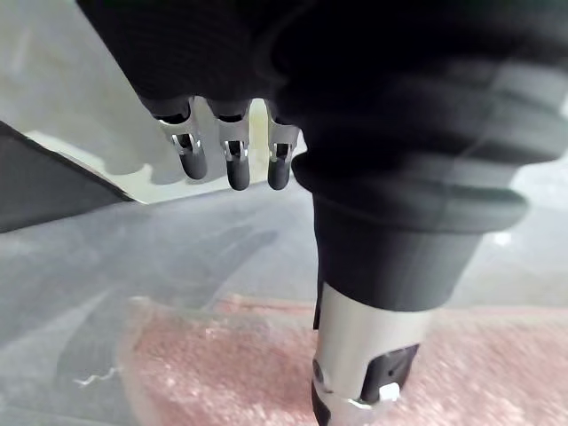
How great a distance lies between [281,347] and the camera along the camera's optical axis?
0.498ft

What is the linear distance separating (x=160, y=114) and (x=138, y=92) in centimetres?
1.5

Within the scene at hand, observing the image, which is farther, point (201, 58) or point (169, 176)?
point (169, 176)

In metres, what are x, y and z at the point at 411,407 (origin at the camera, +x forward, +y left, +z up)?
(0.125, -0.056, -0.086)

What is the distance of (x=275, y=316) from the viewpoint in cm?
15.9

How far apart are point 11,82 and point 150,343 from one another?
15.5 cm

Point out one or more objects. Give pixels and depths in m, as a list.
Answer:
- pink towel (223, 364): 0.159 m

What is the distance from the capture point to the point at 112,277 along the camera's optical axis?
0.663 ft

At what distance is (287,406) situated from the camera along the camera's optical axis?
5.54 inches

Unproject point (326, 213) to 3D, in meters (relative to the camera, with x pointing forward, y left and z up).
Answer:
(0.065, -0.009, 0.002)

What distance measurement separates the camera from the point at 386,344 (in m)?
0.06

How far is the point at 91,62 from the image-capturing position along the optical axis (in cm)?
10.6

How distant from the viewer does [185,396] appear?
16.0 centimetres

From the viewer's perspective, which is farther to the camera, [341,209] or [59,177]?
[59,177]

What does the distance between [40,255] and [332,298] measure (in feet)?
0.91

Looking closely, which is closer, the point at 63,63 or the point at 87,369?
the point at 63,63

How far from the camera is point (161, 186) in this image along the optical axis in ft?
0.65

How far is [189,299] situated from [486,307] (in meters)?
0.17
